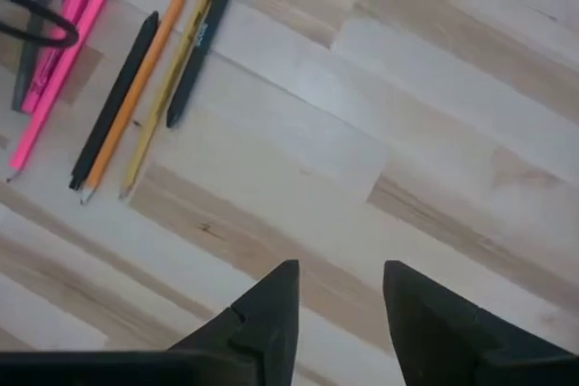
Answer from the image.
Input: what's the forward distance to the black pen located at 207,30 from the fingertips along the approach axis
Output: Roughly 21.3 cm.
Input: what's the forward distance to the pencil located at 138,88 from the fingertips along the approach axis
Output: Roughly 19.6 cm.
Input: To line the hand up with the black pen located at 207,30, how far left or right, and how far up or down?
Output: Left by 8.6 cm; up by 8.4 cm.
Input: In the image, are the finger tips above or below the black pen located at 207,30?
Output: Below.
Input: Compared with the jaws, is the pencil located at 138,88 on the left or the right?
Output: Left.
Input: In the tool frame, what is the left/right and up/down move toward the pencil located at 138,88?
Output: Left by 13.7 cm; up by 4.3 cm.
